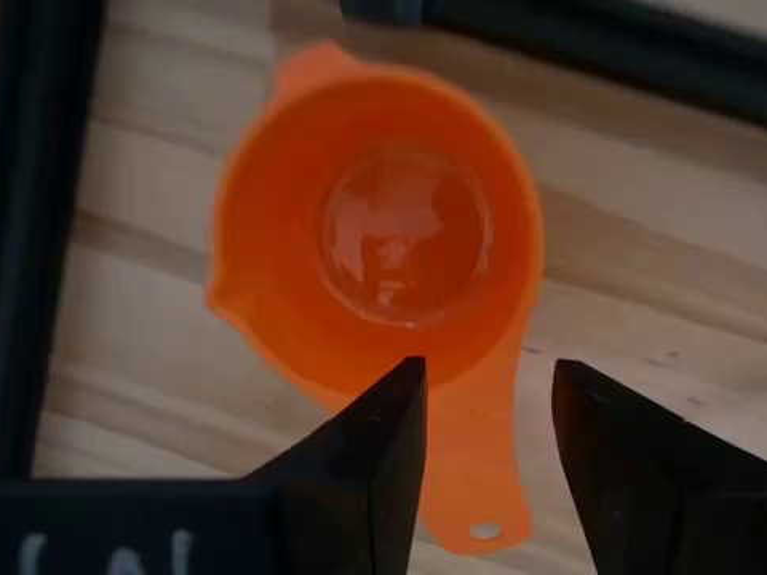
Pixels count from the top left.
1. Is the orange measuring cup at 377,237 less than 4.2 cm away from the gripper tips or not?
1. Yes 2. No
2
